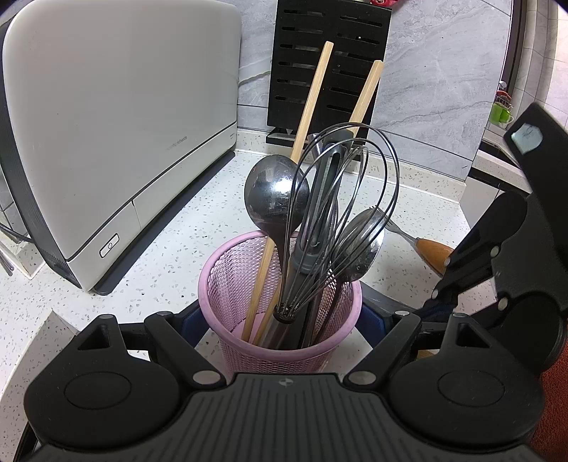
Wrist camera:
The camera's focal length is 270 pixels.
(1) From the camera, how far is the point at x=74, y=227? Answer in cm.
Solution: Looks like 16.6 centimeters.
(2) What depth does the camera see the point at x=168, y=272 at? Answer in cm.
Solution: About 26.0 centimeters.
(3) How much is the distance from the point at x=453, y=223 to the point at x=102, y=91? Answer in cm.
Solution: 49.2 centimeters
